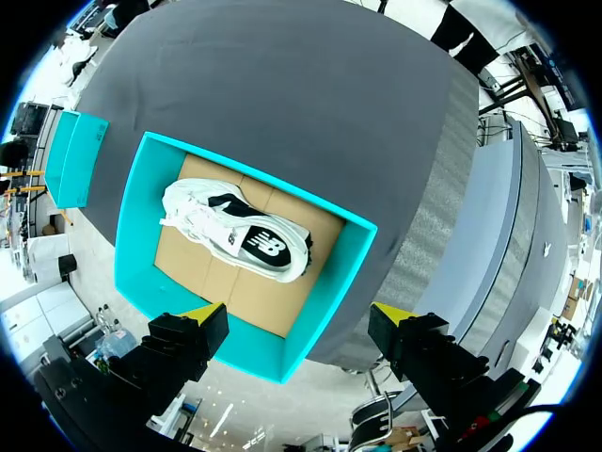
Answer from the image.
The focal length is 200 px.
Does the shoe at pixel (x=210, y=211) have a width below 4 cm? Answer yes or no. no
For the shoebox at pixel (x=166, y=273) to reach the location of the shoe at pixel (x=210, y=211), what distances along the camera's left/right, up/down and forward/back are needed? 18.4 cm right, 12.8 cm up and 11.6 cm back
